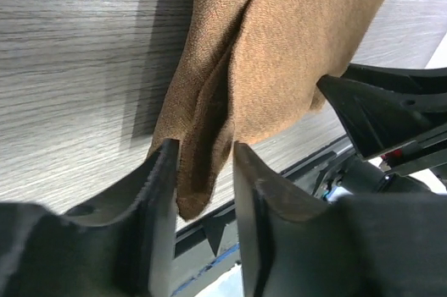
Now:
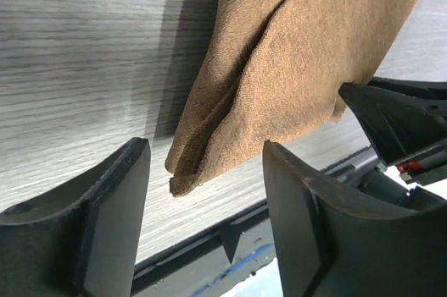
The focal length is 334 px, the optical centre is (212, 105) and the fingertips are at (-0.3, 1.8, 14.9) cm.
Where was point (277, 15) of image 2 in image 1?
[253, 6]
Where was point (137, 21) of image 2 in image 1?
[107, 18]
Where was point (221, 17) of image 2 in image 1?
[199, 13]
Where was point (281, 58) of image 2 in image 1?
[256, 51]
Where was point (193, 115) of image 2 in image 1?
[172, 116]
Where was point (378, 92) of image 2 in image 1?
[356, 86]
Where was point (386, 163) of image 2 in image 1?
[363, 156]
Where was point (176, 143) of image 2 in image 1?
[154, 144]
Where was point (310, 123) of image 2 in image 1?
[287, 119]
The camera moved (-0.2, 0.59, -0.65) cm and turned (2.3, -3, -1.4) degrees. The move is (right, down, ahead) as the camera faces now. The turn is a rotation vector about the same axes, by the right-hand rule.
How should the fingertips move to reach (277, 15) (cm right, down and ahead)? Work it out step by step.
In image 1: (253, 6)
Lens distortion: small
Corrected for the turn = (253, 6) rotated by (-2.3, 3, 1.4) degrees = (273, 21)
Shift in y = 21 - 15 = 6 px, too small to triangulate
Depth: about 17.7 cm
Right of the camera = (x - centre x) * depth / focal length = (277 - 212) * 17.7 / 334 = 3.4 cm
Down from the camera = (y - centre y) * depth / focal length = (15 - 105) * 17.7 / 334 = -4.8 cm
Offset = (right, down, depth) - fingertips = (3.4, -4.8, 17.7) - (-0.3, 1.8, 14.9) = (3.7, -6.6, 2.8) cm
Would closing now pinch that exact spot? no
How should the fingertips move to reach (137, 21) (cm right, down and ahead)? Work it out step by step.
In image 1: (107, 18)
Lens distortion: small
Corrected for the turn = (107, 18) rotated by (-2.3, 3, 1.4) degrees = (129, 31)
Shift in y = 31 - 21 = 10 px
Pixels from centre = 31 - 105 = -74 px
Depth = (focal length * move down - pixels from centre * move ahead) / shift = (334 * 0.59 - (-74) * (-0.65)) / 10 = (197.06 - 48.1) / 10 = 148.96 / 10 = 14.9 cm
Right of the camera = (x - centre x) * depth / focal length = (137 - 212) * 14.9 / 334 = -3.3 cm
Down from the camera = (y - centre y) * depth / focal length = (21 - 105) * 14.9 / 334 = -3.7 cm
Offset = (right, down, depth) - fingertips = (-3.3, -3.7, 14.9) - (-0.3, 1.8, 14.9) = (-3.0, -5.5, 0.0) cm
Would closing now pinch that exact spot? no
